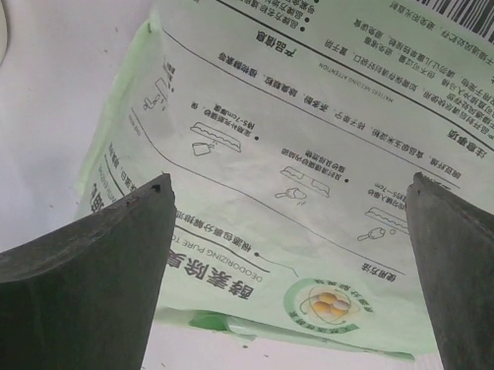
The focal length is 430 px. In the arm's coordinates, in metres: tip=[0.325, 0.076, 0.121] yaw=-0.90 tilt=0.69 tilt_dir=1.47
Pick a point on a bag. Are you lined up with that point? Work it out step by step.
Bag: at (383, 39)
Spot straight below the gripper: (354, 126)
Error right in the image ≈ 0.006 m
Error up in the image ≈ 0.038 m
Image right, in the arm's axes = (cos(yaw), sin(yaw)) = (cos(-0.90), sin(-0.90)) = (0.622, -0.783)
Image up, in the arm's axes = (-sin(yaw), cos(yaw)) = (0.783, 0.622)
Move = error right × image right + error up × image up = 0.006 × (0.622, -0.783) + 0.038 × (0.783, 0.622) = (0.033, 0.019) m
Target = tip + move = (0.325, 0.076) + (0.033, 0.019) = (0.358, 0.095) m
Distance to move = √(0.033² + 0.019²) = 0.038 m
Lined up (within 0.02 m)? 0.038 ≥ 0.02, so no
